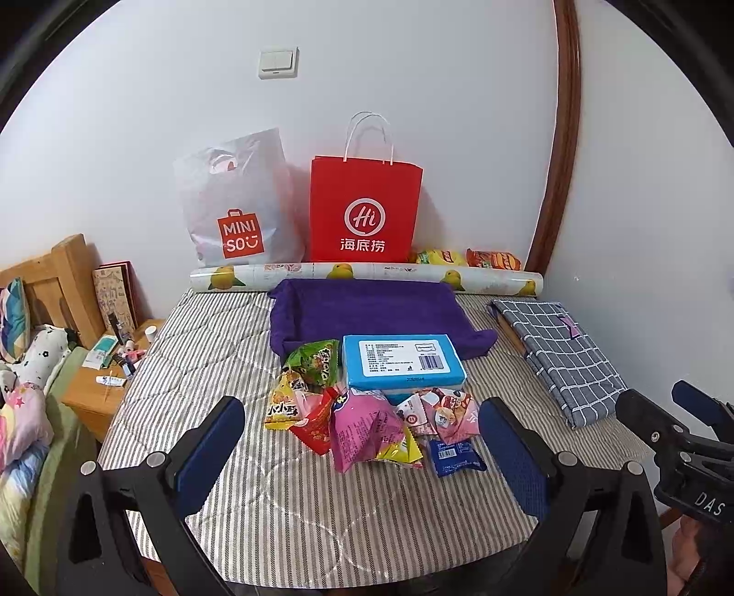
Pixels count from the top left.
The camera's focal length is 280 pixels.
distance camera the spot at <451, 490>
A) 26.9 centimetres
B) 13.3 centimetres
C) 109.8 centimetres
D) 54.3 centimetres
A

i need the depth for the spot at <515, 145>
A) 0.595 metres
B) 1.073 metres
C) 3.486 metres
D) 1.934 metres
A

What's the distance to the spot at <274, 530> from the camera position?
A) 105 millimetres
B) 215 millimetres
B

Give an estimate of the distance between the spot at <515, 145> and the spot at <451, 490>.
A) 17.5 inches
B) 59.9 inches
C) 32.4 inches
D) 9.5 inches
C

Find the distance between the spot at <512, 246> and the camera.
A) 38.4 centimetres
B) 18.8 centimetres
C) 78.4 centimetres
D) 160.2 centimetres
C

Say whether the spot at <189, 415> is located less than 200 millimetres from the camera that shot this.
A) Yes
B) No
B

